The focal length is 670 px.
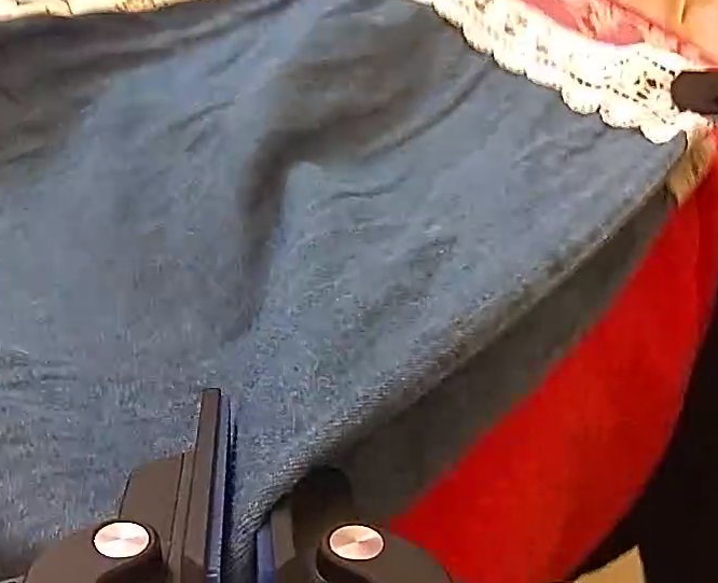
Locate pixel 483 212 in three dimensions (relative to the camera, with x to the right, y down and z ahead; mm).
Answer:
(36, -22, 189)

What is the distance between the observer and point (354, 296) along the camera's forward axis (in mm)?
153

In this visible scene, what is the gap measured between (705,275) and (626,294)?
0.253 ft

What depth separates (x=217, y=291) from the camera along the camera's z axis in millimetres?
167

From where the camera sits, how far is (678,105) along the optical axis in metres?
0.25

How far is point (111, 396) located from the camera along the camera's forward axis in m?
0.14

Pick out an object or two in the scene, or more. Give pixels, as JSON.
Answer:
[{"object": "white lace hem", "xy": [538, 40]}]

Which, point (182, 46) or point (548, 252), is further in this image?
point (182, 46)

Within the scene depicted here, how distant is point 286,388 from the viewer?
128 mm

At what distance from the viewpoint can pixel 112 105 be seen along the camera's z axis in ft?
0.71

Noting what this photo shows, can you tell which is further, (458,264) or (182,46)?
(182,46)

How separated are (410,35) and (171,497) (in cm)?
22.6

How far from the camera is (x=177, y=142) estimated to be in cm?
20.4

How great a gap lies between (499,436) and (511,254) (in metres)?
0.05

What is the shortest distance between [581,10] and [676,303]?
0.23 meters

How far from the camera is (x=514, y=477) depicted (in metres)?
0.17

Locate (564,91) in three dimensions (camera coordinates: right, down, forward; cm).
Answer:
(8.7, -8.0, 25.7)
